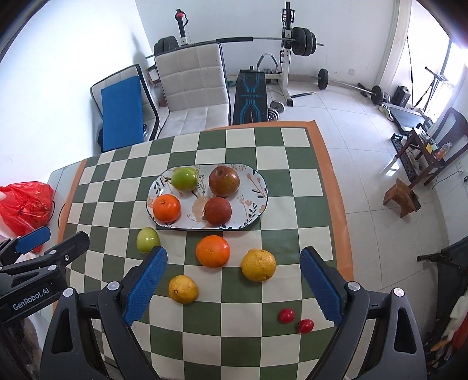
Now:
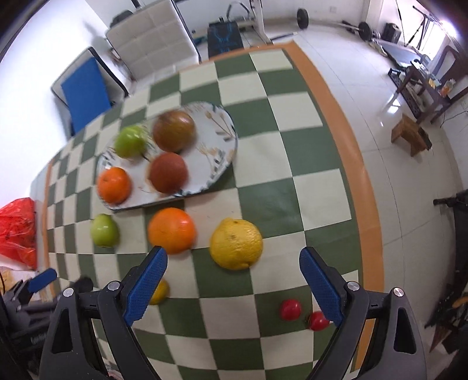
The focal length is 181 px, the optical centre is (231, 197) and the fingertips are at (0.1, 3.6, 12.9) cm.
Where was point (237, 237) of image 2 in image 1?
[263, 259]
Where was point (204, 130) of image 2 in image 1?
[244, 186]
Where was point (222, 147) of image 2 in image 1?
[255, 201]
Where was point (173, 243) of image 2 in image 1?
[216, 260]
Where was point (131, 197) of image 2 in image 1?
[179, 221]
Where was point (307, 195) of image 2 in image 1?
[305, 241]
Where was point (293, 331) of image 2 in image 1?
[286, 334]
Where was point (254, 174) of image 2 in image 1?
[273, 223]
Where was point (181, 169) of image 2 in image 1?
[228, 211]
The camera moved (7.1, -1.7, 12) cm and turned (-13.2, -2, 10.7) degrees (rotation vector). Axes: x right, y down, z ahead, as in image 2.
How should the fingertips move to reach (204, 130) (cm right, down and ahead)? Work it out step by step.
Match in image 1: (244, 186)
Lens distortion: small
Corrected for the turn = (244, 186) rotated by (13.2, 2, -10.7) degrees = (245, 140)
Disparity in x = 245 - 204 = 41 px
Pixels from centre = 245 - 231 = 14 px
Depth = (focal length * move right - pixels from centre * move ahead) / disparity = (181 * 7.1 - 14 * 12) / 41 = (1285.1 - 168) / 41 = 1117.1 / 41 = 27.2 cm
Right of the camera ≈ -4.3 cm
Down from the camera ≈ -10.7 cm
From the fingertips = (right, down, depth) - fingertips = (-4.3, -10.7, 27.2) - (0.1, 3.6, 12.9) = (-4.4, -14.3, 14.3) cm
Is that point where the fingertips would close? no
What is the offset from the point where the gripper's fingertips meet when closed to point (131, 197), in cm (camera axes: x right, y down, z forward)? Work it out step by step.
Match in image 1: (179, 221)
Lens distortion: too large to triangulate
Depth by eye ≈ 27.1 cm
Right of the camera ≈ -16.9 cm
Down from the camera ≈ 0.0 cm
From the fingertips = (right, down, depth) - fingertips = (-16.9, 0.0, 27.1) - (0.1, 3.6, 12.9) = (-17.0, -3.6, 14.2) cm
Is that point where the fingertips would close? no
